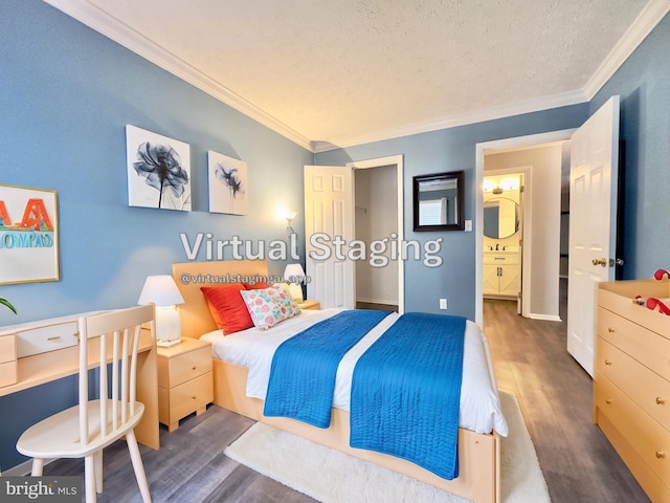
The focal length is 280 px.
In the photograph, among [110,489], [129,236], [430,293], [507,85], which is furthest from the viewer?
[430,293]

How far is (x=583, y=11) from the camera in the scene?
1805 mm

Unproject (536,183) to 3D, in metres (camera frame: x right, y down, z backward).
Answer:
(3.11, -1.04, -4.38)

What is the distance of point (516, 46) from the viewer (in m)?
2.13

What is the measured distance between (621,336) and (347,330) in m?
1.57

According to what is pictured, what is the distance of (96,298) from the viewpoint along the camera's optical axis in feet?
5.89

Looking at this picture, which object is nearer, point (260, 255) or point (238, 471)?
point (238, 471)

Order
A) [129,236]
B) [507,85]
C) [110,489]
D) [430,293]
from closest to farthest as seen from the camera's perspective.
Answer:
[110,489]
[129,236]
[507,85]
[430,293]

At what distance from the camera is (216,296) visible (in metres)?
2.33

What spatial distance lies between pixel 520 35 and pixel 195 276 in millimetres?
3075

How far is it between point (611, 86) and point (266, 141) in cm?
324

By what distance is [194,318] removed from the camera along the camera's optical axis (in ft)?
7.72

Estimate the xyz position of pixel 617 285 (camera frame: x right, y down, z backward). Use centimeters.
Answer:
(169, 20, -170)

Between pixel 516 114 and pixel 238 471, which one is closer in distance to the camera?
pixel 238 471

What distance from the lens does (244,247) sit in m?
2.98

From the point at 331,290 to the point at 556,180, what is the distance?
3.73 m

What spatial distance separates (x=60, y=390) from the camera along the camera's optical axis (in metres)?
1.64

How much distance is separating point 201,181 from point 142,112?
2.09ft

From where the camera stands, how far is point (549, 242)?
14.1 feet

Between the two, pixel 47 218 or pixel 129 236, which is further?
pixel 129 236

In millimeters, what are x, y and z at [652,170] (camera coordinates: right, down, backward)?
(2166, -553, -1936)

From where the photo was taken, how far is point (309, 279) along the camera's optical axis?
378 cm

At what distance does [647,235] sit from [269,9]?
9.68 ft
